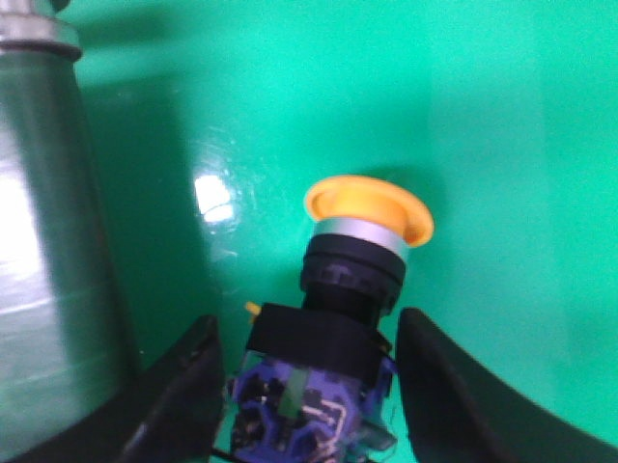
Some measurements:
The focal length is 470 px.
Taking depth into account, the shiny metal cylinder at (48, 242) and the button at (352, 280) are 0.068 m apart.
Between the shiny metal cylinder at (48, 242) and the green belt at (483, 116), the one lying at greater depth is the green belt.
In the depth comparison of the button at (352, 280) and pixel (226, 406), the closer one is pixel (226, 406).
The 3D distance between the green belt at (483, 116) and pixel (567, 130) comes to 0.032 m.
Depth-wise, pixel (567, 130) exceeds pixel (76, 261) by 0.071 m.
